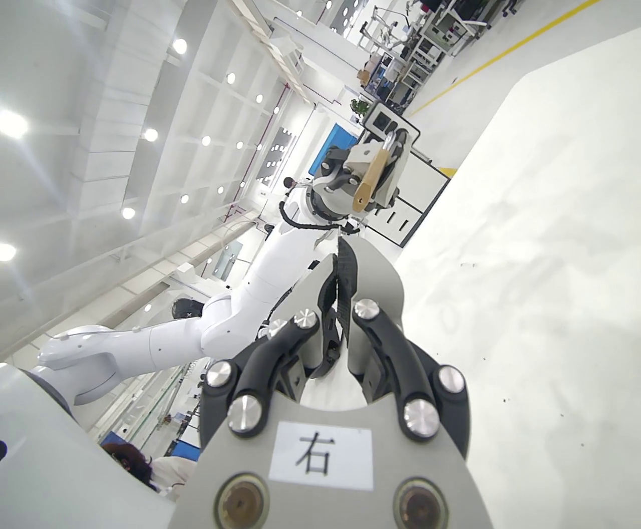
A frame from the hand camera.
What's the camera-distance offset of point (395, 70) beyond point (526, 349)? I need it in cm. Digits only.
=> 498
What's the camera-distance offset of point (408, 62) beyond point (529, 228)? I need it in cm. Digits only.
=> 481
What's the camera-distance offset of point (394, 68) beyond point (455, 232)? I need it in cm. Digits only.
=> 478
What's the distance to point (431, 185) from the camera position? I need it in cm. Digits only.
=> 215
